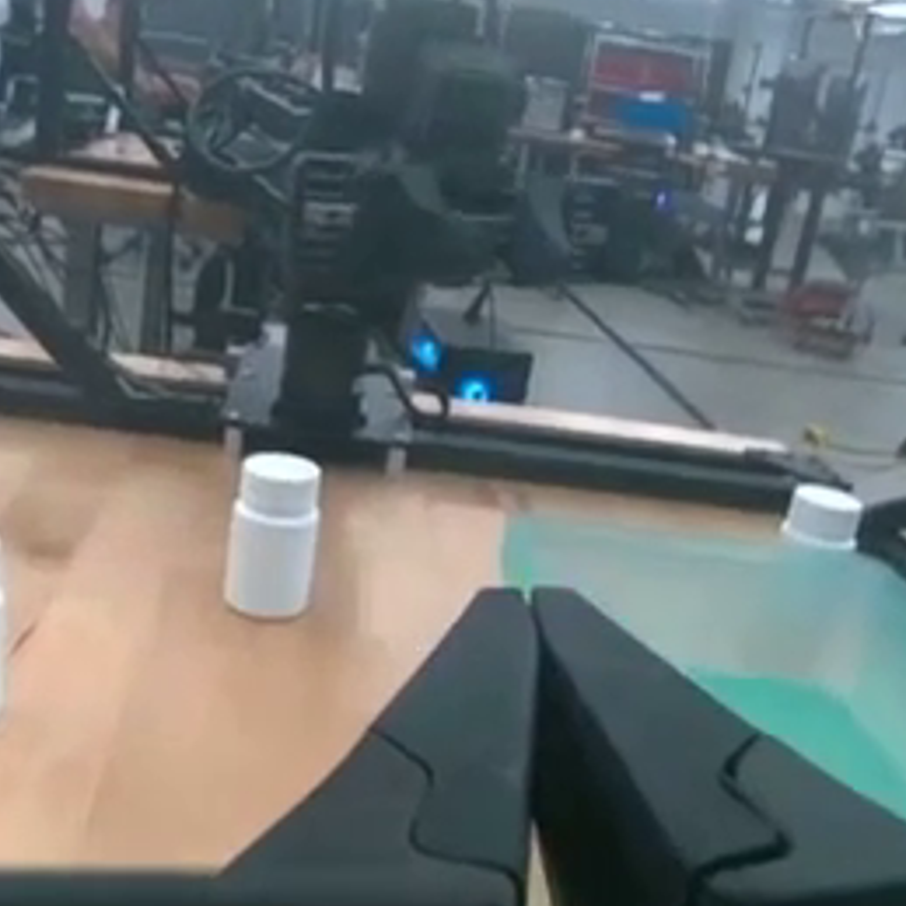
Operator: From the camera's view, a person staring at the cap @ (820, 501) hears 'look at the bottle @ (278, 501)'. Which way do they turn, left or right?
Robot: Left
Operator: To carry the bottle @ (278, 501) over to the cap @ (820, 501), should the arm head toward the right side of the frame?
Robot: Yes
